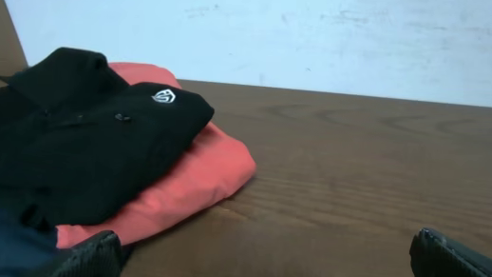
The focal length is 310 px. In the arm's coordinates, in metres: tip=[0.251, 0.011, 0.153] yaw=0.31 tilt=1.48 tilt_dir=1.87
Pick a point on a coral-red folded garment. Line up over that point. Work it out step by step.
Coral-red folded garment: at (203, 179)
Spot straight below the gripper: below the picture
Error right in the picture ≈ -0.054 m
Error up in the picture ≈ 0.175 m
Picture right, in the arm's axes = (cos(yaw), sin(yaw)) = (cos(0.31), sin(0.31)) = (0.952, 0.305)
Picture up, in the arm's axes = (-sin(yaw), cos(yaw)) = (-0.305, 0.952)
Move = error right × picture right + error up × picture up = -0.054 × (0.952, 0.305) + 0.175 × (-0.305, 0.952) = (-0.105, 0.150) m
Target = tip + move = (0.251, 0.011) + (-0.105, 0.150) = (0.146, 0.161) m
Distance to move = √((-0.105)² + 0.150²) = 0.183 m
Lined up already (within 0.02 m)? 0.183 ≥ 0.02, so no
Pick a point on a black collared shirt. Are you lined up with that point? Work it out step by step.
Black collared shirt: at (75, 146)
Spot straight below the gripper: below the picture
Error right in the picture ≈ -0.148 m
Error up in the picture ≈ 0.139 m
Picture right, in the arm's axes = (cos(yaw), sin(yaw)) = (cos(0.31), sin(0.31)) = (0.952, 0.305)
Picture up, in the arm's axes = (-sin(yaw), cos(yaw)) = (-0.305, 0.952)
Move = error right × picture right + error up × picture up = -0.148 × (0.952, 0.305) + 0.139 × (-0.305, 0.952) = (-0.183, 0.087) m
Target = tip + move = (0.251, 0.011) + (-0.183, 0.087) = (0.068, 0.098) m
Distance to move = √((-0.183)² + 0.087²) = 0.203 m
Lined up (within 0.02 m)? 0.203 ≥ 0.02, so no
